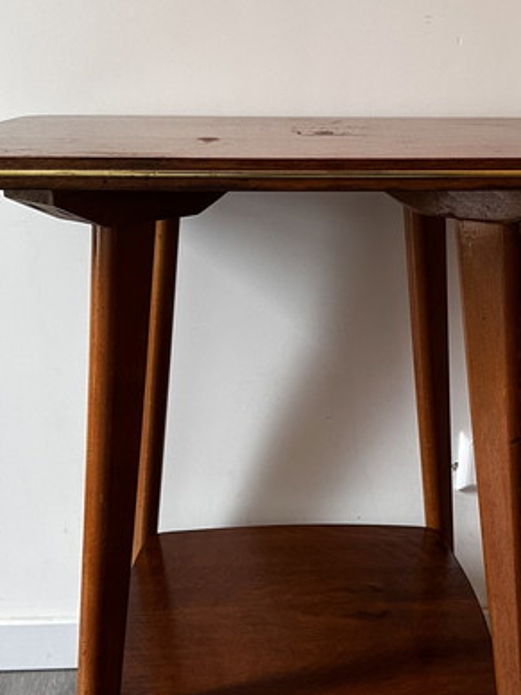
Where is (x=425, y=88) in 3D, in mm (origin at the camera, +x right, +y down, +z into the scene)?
(171, -265, 1055)

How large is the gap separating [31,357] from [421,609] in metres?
0.52

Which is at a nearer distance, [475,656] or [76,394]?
[475,656]

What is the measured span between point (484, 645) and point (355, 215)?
1.59 ft

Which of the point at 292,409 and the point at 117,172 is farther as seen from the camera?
the point at 292,409

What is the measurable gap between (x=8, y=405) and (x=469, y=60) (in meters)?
0.63

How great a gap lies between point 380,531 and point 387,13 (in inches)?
22.0

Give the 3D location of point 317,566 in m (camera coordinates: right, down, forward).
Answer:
(0.06, 0.24, 1.06)

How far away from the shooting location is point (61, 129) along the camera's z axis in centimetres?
87

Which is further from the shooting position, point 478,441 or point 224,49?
point 224,49

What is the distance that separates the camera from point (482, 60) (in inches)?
41.4

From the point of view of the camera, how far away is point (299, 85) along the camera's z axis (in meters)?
1.06

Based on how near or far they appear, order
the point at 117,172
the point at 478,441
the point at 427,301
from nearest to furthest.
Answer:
the point at 117,172 < the point at 478,441 < the point at 427,301

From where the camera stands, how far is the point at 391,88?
41.5 inches

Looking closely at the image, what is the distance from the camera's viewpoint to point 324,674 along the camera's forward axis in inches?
34.3

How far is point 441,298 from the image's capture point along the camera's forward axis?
41.6 inches

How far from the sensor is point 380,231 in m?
1.11

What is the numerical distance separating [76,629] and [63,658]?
40 mm

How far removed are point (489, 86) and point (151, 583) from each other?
0.62 m

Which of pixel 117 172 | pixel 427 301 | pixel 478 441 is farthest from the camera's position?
pixel 427 301

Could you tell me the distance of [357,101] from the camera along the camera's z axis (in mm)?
1059

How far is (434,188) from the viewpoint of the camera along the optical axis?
0.66 meters

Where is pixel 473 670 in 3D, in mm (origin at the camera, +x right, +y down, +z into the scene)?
(192, 291, 863)
